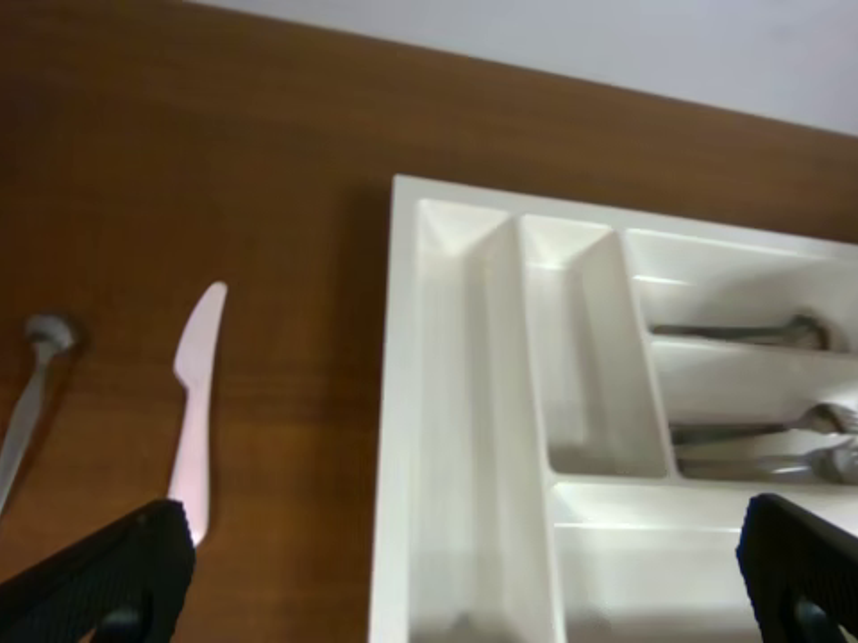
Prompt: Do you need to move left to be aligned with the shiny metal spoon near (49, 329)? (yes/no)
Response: Yes.

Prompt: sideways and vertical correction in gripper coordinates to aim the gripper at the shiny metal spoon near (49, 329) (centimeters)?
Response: 26 to the left, 9 down

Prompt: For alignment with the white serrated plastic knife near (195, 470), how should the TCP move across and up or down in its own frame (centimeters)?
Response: 16 to the left, 15 down

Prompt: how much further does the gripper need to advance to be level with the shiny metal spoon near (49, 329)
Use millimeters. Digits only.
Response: 240

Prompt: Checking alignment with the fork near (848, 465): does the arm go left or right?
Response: right

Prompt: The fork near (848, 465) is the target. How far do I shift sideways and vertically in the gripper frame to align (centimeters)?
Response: 28 to the right, 21 down

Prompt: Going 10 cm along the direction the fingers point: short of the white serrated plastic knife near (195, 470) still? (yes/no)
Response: Yes.

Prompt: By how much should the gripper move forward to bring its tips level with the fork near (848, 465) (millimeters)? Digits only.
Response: 267

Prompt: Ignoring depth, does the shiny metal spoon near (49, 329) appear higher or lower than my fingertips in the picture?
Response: Higher.

